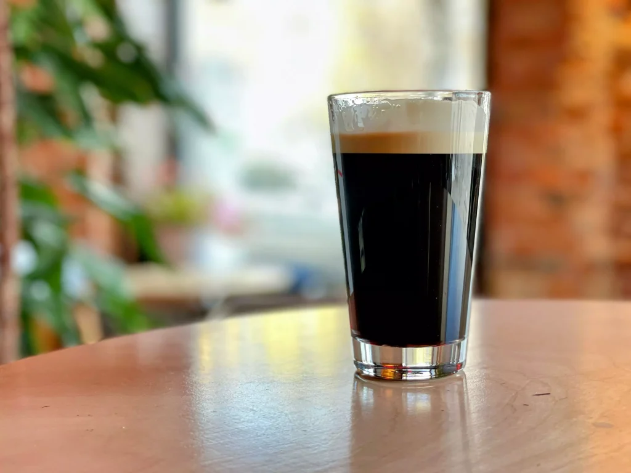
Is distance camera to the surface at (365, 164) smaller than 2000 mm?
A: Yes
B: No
A: Yes
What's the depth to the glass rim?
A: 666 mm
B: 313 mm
A: 666 mm
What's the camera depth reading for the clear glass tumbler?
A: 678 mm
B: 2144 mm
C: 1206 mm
A: 678 mm
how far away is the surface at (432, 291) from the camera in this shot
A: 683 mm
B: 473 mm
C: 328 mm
A: 683 mm
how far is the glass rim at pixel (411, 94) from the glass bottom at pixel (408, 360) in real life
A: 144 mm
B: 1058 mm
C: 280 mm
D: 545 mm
A: 144 mm
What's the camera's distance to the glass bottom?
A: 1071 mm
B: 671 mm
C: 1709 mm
B: 671 mm
